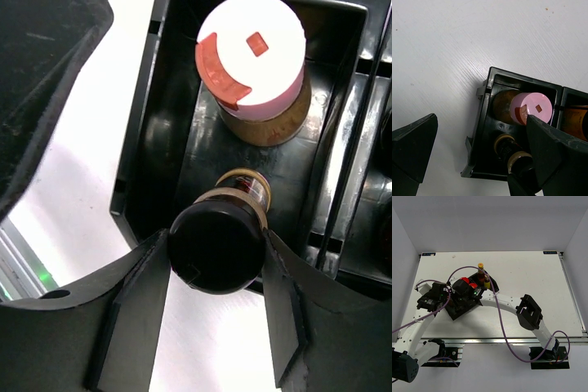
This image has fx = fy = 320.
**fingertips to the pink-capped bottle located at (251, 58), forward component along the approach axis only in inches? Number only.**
2

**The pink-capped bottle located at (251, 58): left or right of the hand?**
right

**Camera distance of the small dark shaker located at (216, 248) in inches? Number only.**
5

